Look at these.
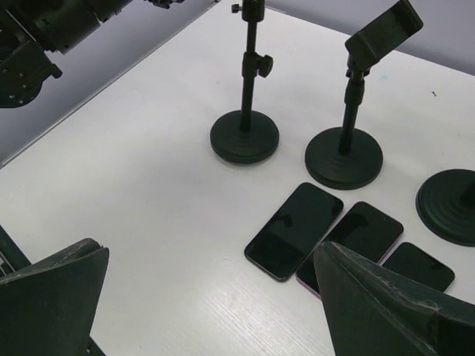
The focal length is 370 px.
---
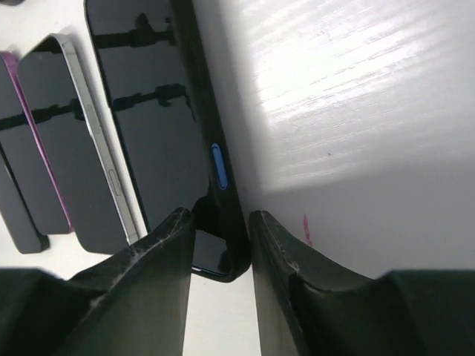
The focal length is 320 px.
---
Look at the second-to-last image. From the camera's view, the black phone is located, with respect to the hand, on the right.
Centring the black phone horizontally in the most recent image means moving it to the right.
